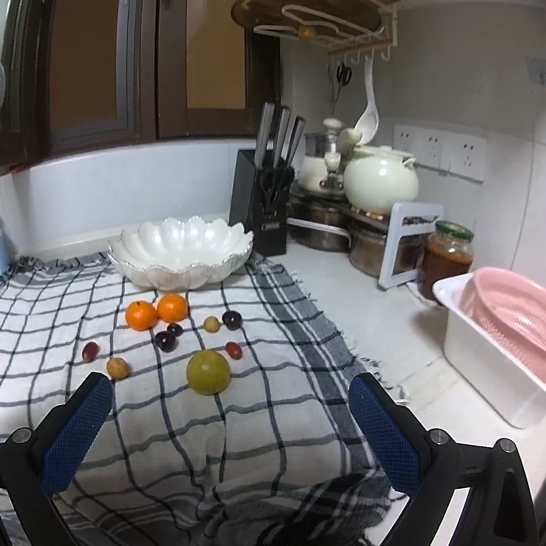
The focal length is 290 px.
### What's the as-the-crow-flies distance from the black knife block at x=266, y=224 to the checked cloth at x=264, y=472? Use a full sentence.
From the black knife block at x=266, y=224 to the checked cloth at x=264, y=472 it is 50.0 cm.

### How wide should I open the fingers to get around the yellow-green fruit at x=209, y=376? Use a full sentence.
For the yellow-green fruit at x=209, y=376, the width is 4.7 cm.

### distance camera the black knife block
Use a full sentence.
The camera sees the black knife block at a depth of 61.4 cm.

